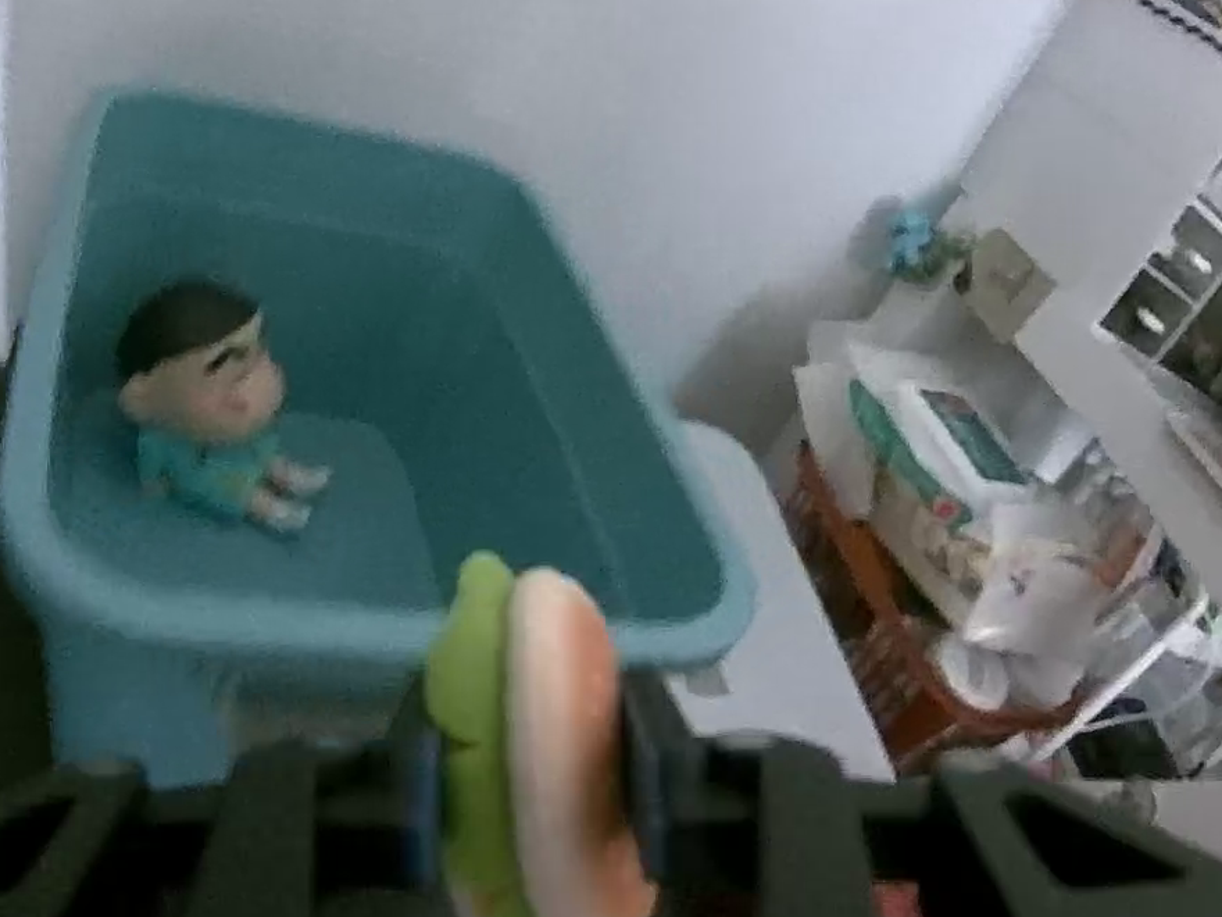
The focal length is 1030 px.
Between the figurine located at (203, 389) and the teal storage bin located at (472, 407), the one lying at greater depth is the teal storage bin.
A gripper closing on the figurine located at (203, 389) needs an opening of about 0.063 m.
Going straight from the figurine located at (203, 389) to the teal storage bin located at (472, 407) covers 0.113 m.
